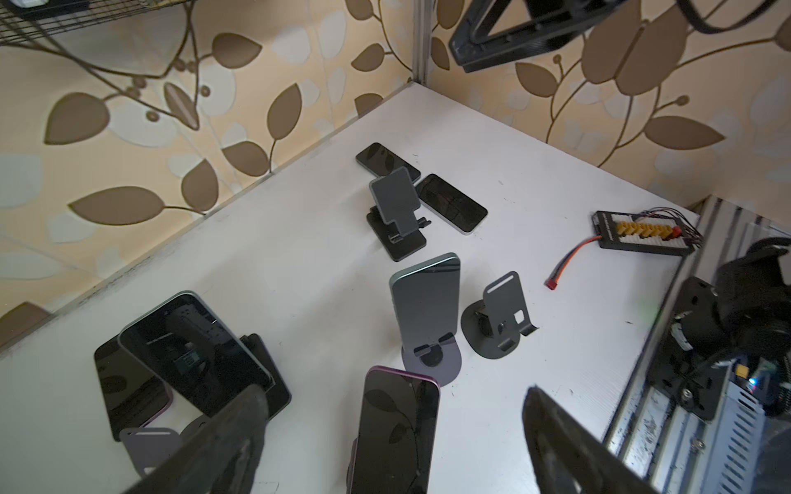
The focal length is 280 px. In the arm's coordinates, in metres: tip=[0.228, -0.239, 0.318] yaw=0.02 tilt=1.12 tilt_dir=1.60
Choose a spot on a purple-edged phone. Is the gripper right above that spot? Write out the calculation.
Purple-edged phone: at (391, 462)
Where the gripper would land: (399, 442)
Gap right in the image ≈ -0.007 m
Gap up in the image ≈ -0.014 m
Image right, in the arm's axes = (cos(yaw), sin(yaw)) = (cos(0.02), sin(0.02)) = (1.000, 0.020)
Image up, in the arm's axes = (-sin(yaw), cos(yaw)) = (-0.020, 1.000)
Move = gap right * image right + gap up * image up = -0.007 * (1.000, 0.020) + (-0.014) * (-0.020, 1.000) = (-0.007, -0.014) m
Goal = tip + move = (0.228, -0.239) + (-0.007, -0.014) = (0.221, -0.253) m
Length of the move = sqrt((-0.007)^2 + (-0.014)^2) = 0.016 m
Lined up (within 0.02 m)? 0.016 < 0.02, so yes
